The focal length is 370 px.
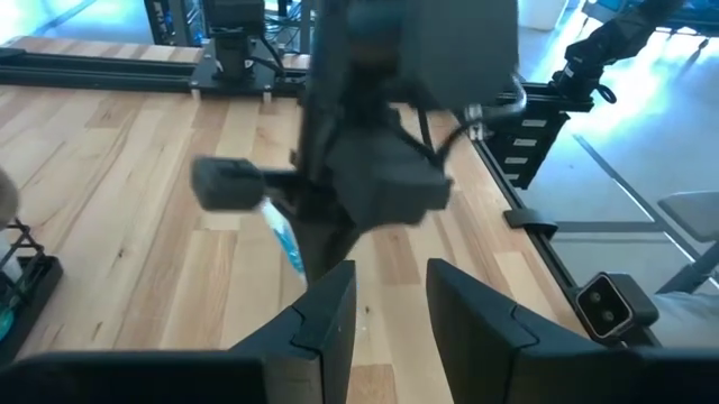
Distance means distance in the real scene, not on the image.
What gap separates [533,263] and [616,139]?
2.601m

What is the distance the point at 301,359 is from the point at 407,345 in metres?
0.276

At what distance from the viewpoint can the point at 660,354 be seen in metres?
0.036

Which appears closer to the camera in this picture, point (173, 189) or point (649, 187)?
point (173, 189)

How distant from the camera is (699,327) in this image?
2.238ft

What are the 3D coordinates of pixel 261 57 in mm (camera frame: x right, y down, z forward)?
(-159, -234, 572)

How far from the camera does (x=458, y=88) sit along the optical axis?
0.156 meters

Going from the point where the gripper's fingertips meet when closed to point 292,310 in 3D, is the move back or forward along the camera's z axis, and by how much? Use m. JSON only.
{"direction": "back", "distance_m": 0.037}

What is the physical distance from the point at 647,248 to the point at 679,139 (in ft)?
4.673

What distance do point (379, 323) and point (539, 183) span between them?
189.9cm

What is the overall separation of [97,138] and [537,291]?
0.543 metres

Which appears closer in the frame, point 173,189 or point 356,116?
point 356,116

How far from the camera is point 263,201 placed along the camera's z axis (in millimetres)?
208

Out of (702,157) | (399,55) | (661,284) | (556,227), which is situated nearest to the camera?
(399,55)

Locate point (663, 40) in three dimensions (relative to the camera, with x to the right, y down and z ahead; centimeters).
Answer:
(364.5, -199.2, 435.4)

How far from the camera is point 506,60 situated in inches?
6.37

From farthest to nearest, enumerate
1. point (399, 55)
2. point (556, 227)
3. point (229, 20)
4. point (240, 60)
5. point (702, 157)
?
point (702, 157) → point (240, 60) → point (229, 20) → point (556, 227) → point (399, 55)

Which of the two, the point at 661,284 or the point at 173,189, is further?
the point at 661,284

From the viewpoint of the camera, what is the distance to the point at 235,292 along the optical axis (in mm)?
318

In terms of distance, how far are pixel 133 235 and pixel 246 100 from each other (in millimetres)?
292

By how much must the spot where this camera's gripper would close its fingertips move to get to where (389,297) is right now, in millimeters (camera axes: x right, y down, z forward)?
(15, 65, 222)

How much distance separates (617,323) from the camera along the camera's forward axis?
0.974 feet

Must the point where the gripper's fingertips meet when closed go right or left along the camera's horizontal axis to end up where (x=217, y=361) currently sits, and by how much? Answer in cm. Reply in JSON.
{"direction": "left", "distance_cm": 2.4}

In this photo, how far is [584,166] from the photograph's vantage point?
6.971 feet

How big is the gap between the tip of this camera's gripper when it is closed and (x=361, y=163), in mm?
101

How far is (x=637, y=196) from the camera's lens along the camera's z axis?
194.7cm

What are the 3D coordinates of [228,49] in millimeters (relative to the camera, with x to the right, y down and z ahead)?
(-196, -230, 533)
